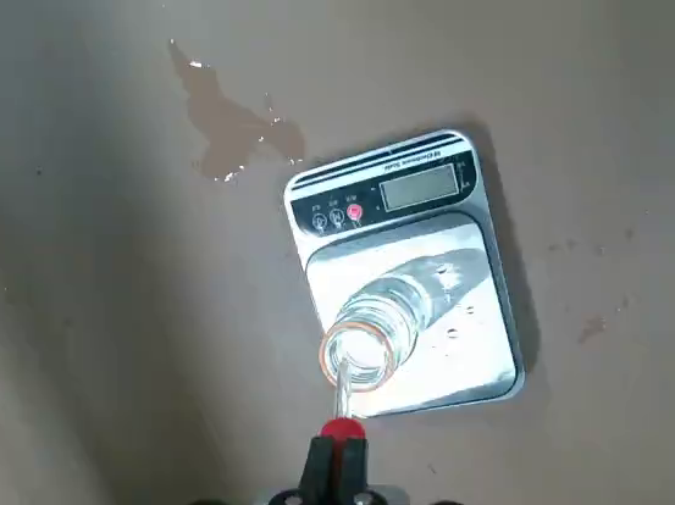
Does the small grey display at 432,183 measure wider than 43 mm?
no

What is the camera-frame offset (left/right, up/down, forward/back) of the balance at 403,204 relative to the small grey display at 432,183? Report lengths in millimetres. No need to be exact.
left: 20 mm; down: 13 mm; forward: 8 mm

